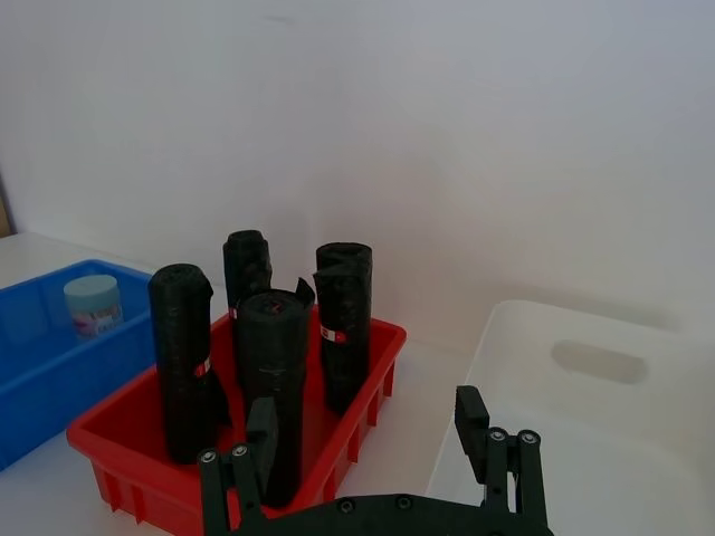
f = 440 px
**In the actual world, the jar seen at 92,305 is how far from point 426,107? Use a full sentence.**
Between the jar seen at 92,305 and point 426,107, the distance is 396 mm.

**Which object has the greater depth, the jar seen at 92,305 or point 48,85? Use a full sentence.**
Checking the jar seen at 92,305 against point 48,85, the farther from the camera turns out to be point 48,85.

**How far is point 629,401 from where the picture was taken? Tell me briefly.**
From the lens, point 629,401 is about 390 mm away.

**How far off is point 426,107 from whoever took this picture? Tell me briefly.**
Along the camera's viewing axis, point 426,107 is 446 mm out.

**What's the z-distance of point 384,299 from the camera? Use a full sentence.**
As far as I can tell, point 384,299 is 550 mm from the camera.

**does point 673,367 exceed 600 mm in distance from the camera
(yes/no)**
No.

